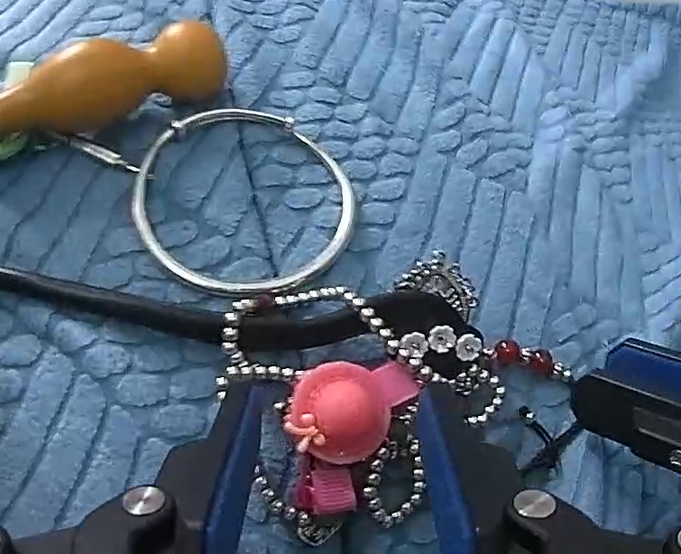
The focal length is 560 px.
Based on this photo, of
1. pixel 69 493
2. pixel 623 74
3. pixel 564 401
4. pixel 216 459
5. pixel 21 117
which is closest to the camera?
pixel 216 459

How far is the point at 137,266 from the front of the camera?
14.6 centimetres

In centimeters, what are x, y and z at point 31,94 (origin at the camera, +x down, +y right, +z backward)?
(-5.2, -9.0, -13.7)

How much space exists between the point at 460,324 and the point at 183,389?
0.07m

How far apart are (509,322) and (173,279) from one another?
0.10 metres

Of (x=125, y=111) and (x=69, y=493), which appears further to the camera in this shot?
(x=125, y=111)

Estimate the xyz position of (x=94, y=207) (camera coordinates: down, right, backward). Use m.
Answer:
(-0.020, -0.072, -0.151)

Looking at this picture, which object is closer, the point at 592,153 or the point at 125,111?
the point at 125,111

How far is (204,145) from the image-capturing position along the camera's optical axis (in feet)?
0.55

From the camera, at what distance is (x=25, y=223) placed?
14.3 centimetres

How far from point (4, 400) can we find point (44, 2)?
164 millimetres

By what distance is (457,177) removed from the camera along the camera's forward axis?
0.631 feet

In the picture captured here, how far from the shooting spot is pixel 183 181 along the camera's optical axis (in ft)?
0.53

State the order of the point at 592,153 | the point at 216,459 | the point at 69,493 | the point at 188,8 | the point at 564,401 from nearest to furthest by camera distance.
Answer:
the point at 216,459 < the point at 69,493 < the point at 564,401 < the point at 188,8 < the point at 592,153

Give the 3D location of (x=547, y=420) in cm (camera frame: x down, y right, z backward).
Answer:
(4.4, 6.3, -15.7)

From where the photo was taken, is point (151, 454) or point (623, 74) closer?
point (151, 454)

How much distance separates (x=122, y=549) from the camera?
0.07 m

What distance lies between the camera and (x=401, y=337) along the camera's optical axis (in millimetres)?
141

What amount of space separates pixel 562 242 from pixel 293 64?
0.394 ft

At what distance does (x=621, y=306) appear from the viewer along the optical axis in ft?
0.62

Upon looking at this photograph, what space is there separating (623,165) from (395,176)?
125 mm

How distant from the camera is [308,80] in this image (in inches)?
7.66
